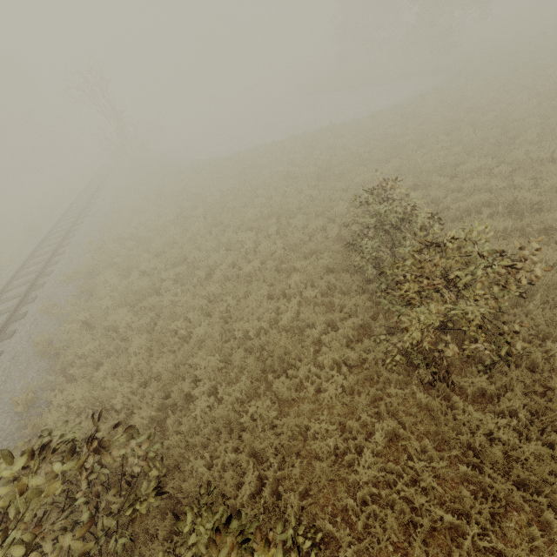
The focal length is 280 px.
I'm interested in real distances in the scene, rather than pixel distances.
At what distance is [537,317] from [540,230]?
350 cm

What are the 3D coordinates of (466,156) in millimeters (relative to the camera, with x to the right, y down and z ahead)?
(7487, -4881, 11117)

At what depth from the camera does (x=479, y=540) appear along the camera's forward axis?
3.48 meters

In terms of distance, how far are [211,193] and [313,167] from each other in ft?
20.2

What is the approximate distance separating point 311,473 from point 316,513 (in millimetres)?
522

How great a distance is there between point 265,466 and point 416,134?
1514 centimetres

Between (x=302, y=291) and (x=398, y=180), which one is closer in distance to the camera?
(x=398, y=180)

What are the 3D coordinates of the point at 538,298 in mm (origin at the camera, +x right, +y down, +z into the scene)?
(5287, 399, 5668)

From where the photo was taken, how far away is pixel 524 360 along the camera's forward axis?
4984mm

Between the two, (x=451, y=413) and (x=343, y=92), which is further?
(x=343, y=92)

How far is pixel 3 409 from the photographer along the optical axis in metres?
7.07

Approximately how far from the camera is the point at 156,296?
31.4 ft

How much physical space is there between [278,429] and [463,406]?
10.7ft

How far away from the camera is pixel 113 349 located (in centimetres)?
835

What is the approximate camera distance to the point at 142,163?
27328 mm

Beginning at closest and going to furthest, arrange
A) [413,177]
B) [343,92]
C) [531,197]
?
[531,197] < [413,177] < [343,92]

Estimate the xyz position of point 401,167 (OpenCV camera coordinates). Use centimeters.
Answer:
(526, -474, 1190)

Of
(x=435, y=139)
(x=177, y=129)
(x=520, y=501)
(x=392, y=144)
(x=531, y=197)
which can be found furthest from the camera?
(x=177, y=129)

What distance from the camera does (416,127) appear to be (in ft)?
49.3

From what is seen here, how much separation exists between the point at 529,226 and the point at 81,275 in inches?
620

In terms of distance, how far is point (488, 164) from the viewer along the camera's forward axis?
10.1 metres

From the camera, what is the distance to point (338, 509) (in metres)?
4.29
